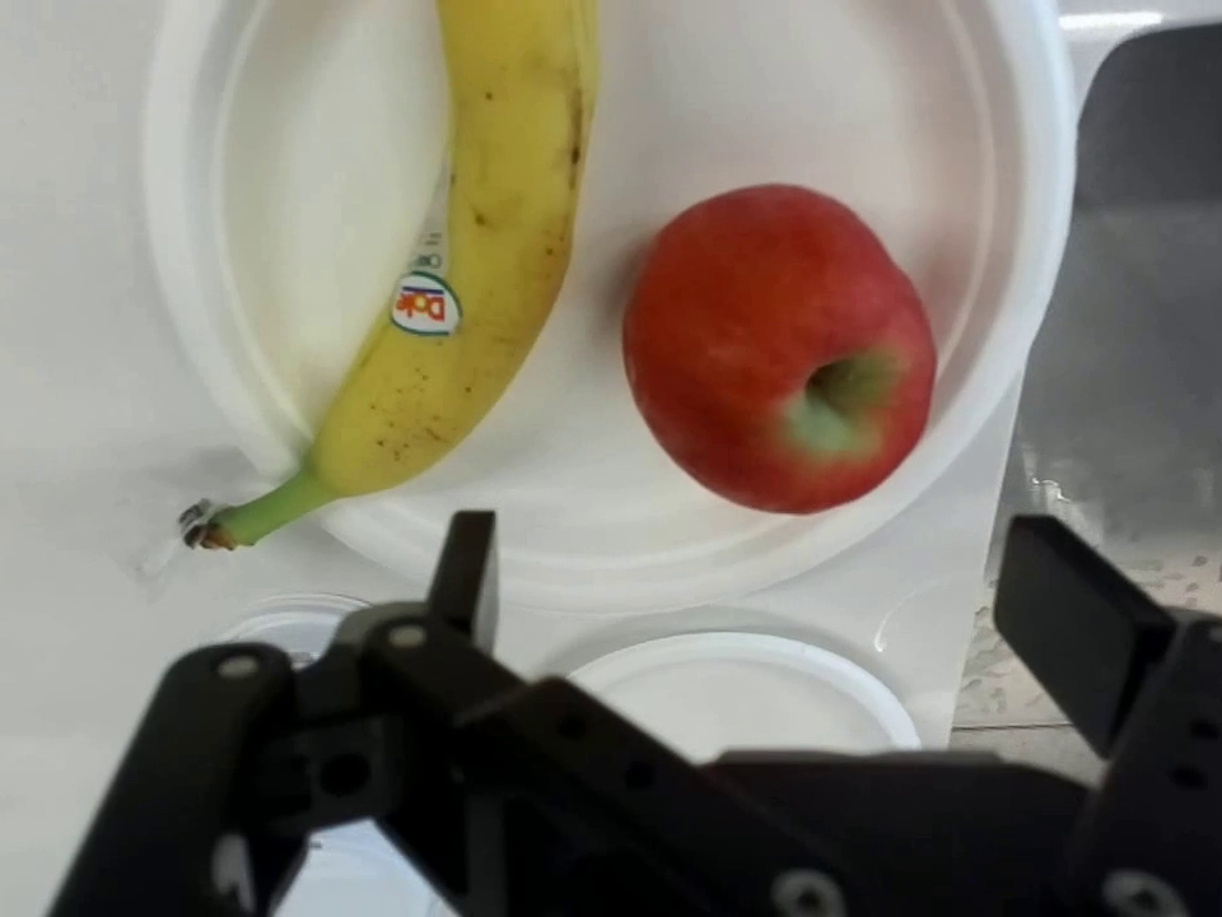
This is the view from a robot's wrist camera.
### How wide does the red apple measure in cm? Return JSON.
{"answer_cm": 6.4}

### Between the smaller flat white plate located at x=744, y=693 and the red apple, which is at greater depth? Return JSON.
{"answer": "smaller flat white plate"}

### I'd like the distance from the camera to the larger round white plate located at x=323, y=256. Use cm. Return JSON.
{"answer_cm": 24.2}

